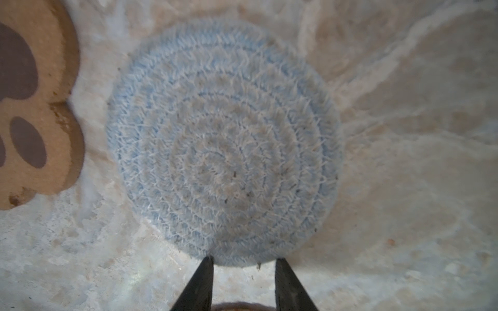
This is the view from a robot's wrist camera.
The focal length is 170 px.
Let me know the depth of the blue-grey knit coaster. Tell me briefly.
From the lens, the blue-grey knit coaster is about 8.2 centimeters away.
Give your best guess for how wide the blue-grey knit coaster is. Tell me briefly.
The blue-grey knit coaster is roughly 11.3 centimeters across.
